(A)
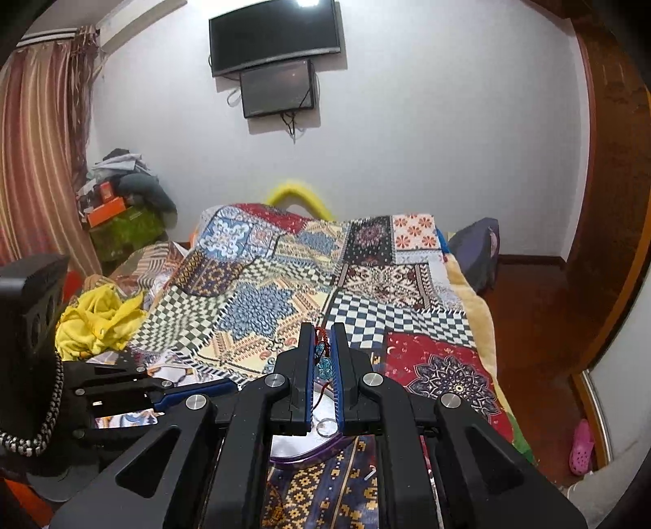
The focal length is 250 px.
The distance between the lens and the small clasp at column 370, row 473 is 16.7 cm.
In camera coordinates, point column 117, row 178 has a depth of 116.4 cm.
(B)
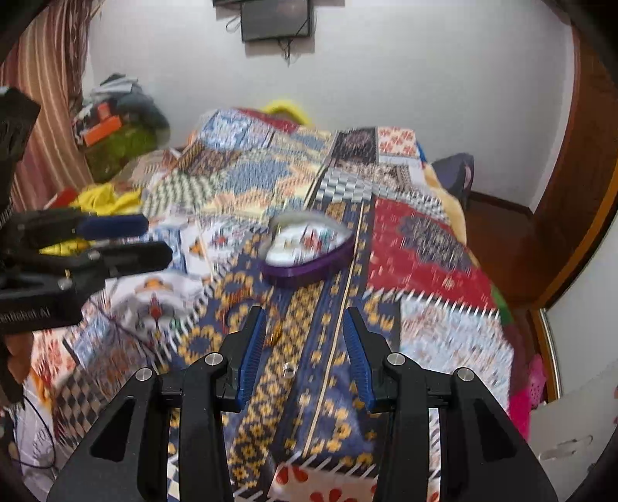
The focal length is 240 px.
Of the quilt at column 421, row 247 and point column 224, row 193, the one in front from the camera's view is the quilt at column 421, row 247.
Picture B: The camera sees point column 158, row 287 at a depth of 21.2 cm.
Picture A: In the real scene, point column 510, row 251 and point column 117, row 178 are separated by 267.9 cm, point to point.
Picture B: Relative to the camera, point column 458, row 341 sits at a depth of 15.8 cm.
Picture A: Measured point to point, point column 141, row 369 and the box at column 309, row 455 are 15.3 cm apart.
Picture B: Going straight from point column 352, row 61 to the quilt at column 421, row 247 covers 129.3 cm.
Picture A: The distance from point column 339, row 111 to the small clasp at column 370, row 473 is 139.4 cm.
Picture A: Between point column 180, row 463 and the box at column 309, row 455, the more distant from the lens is the box at column 309, row 455.
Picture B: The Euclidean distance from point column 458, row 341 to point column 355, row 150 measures 62.9 cm.
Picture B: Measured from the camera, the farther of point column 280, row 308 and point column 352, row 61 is point column 352, row 61.
